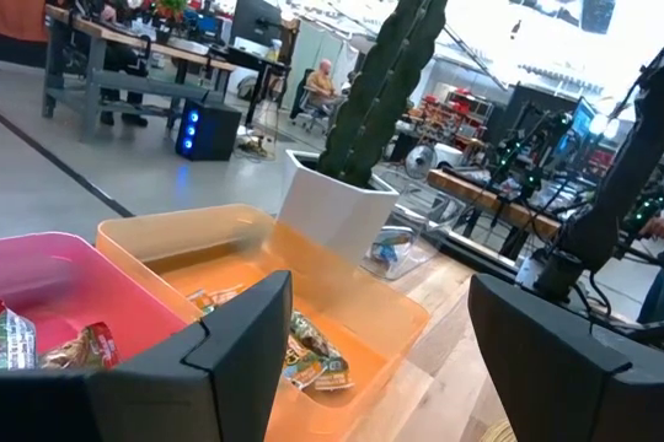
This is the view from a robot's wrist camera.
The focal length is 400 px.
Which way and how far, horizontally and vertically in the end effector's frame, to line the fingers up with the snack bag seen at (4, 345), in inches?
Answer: left: 8.4 inches, down: 3.5 inches
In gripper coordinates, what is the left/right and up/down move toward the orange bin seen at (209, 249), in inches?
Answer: left: 6.9 inches, down: 5.0 inches
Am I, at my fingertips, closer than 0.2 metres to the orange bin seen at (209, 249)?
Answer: nope
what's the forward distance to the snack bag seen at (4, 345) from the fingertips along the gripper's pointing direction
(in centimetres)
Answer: 9.4 centimetres
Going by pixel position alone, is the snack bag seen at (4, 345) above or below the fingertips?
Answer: below
